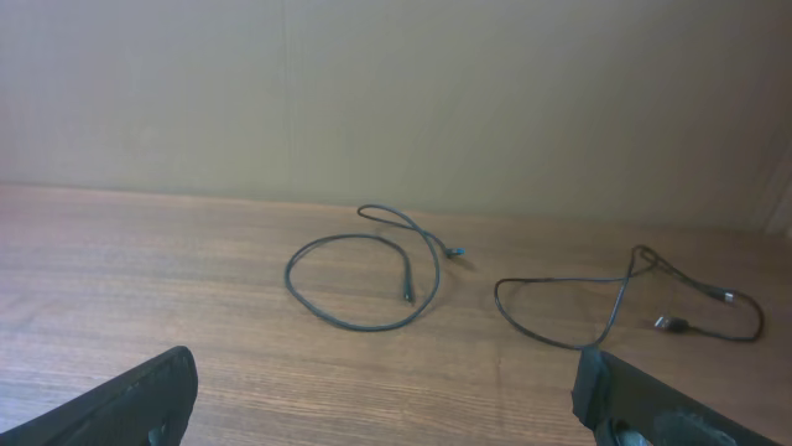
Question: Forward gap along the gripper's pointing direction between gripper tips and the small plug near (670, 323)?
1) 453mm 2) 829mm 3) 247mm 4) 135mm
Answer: 3

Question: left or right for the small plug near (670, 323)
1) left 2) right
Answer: 2

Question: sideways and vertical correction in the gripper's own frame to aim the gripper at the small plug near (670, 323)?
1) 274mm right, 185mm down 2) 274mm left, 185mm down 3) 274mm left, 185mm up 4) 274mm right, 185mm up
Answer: 1

